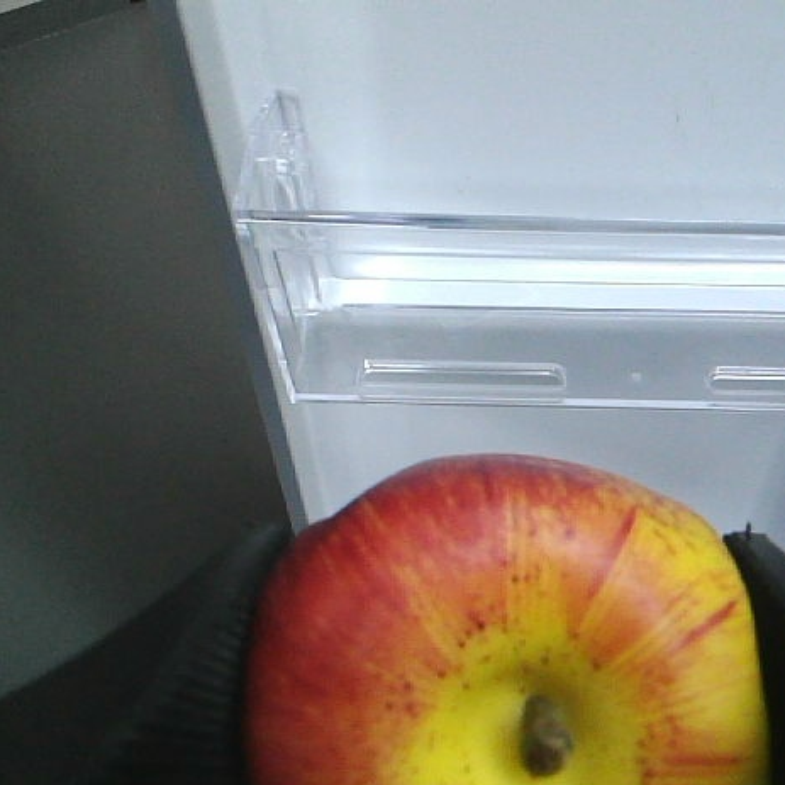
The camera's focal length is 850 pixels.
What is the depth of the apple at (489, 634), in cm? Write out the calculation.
Physical size ≈ 5.7 cm
Opposite edges: (253, 634), (753, 634)
Size in the image = 753 - 253 = 500 px
Distance from the camera = focal length × physical size / size in the image = 850 × 5.7 / 500 = 9.7 cm
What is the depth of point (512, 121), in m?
0.334
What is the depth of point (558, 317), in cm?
35.3
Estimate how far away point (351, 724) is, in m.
0.072
